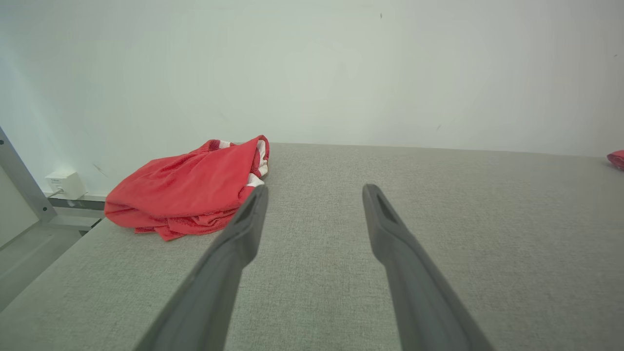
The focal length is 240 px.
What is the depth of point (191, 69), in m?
0.578
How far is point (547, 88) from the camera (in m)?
0.541
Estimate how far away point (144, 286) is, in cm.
21.1
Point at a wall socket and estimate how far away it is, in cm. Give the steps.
Position in the image: (66, 185)
Edges: (59, 171), (73, 200)
Size in the image = sqrt((73 - 59)^2 + (200 - 171)^2) = 32 px
Actual size: about 10.5 cm
Distance from the camera = focal length * actual size / size in the image = 240 * 10.5 / 32 = 78.8 cm
